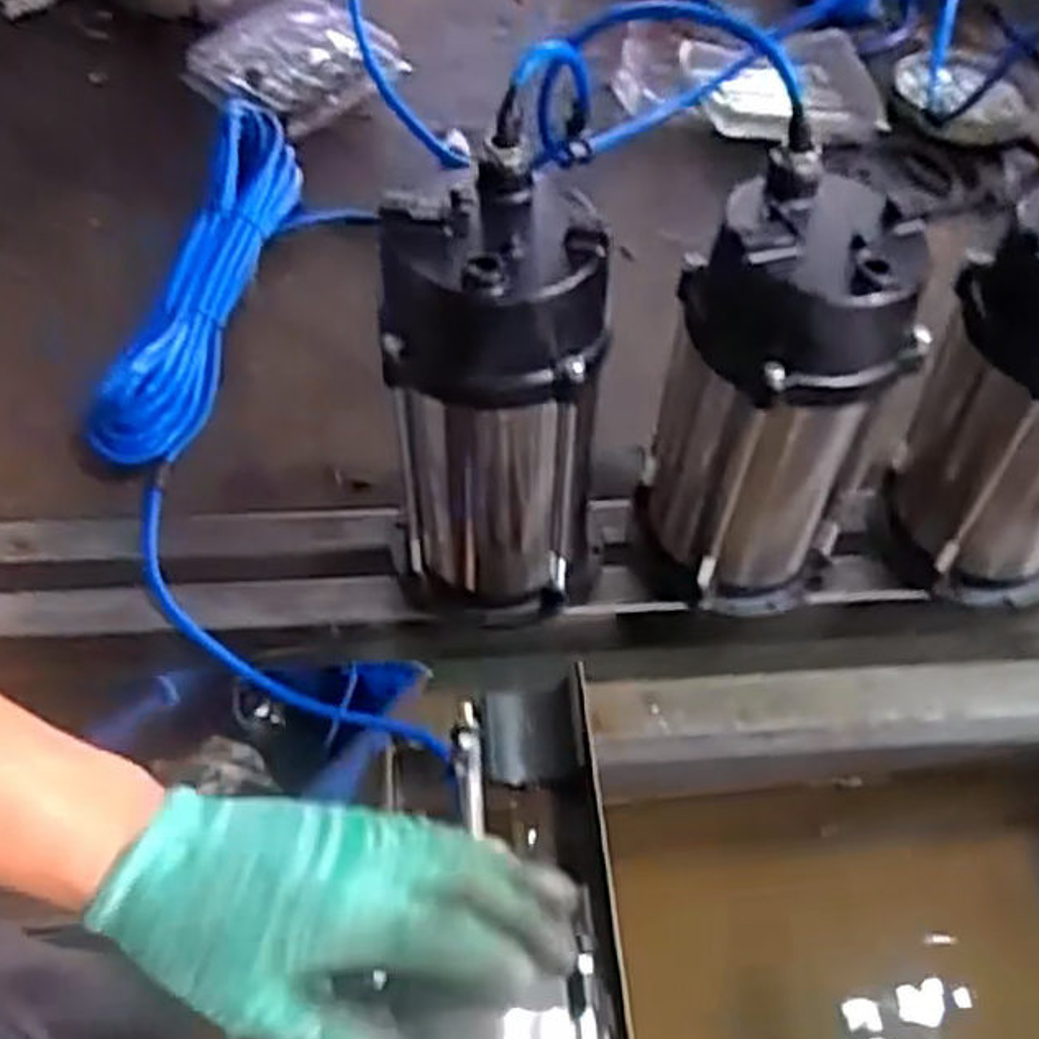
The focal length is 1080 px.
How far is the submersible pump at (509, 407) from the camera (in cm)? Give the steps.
Edges: (494, 146), (494, 611)
True span ~ 27.4 cm
Span in the image = 611 - 146 = 465 px
Distance from the camera = focal length * true span / span in the image = 1080 * 27.4 / 465 = 63.6 cm
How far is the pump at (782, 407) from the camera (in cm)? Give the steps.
Edges: (871, 185), (672, 594)
True span ~ 27.5 cm
Span in the image = sqrt((871 - 672)**2 + (594 - 185)**2) = 455 px
Distance from the camera = focal length * true span / span in the image = 1080 * 27.5 / 455 = 65.3 cm
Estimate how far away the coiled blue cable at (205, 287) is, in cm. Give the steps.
Edges: (276, 119), (115, 472)
True span ~ 30.3 cm
Span in the image = sqrt((276 - 115)**2 + (472 - 119)**2) = 388 px
Distance from the camera = focal length * true span / span in the image = 1080 * 30.3 / 388 = 84.3 cm
